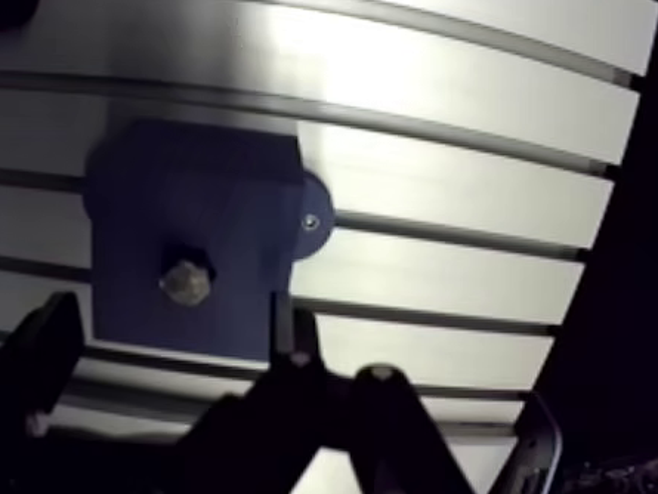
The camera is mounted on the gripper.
distance from camera to the spot at pixel 472,114 = 10.1 inches
range to the spot at pixel 169,161 = 7.6 inches
camera-to-spot at pixel 46,311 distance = 5.6 inches
camera range to the spot at pixel 311,300 = 11.7 inches
camera range to the spot at pixel 262,124 = 9.9 inches
the spot at pixel 178,73 depth from viewpoint = 9.3 inches
the spot at pixel 259,27 camera depth = 9.1 inches
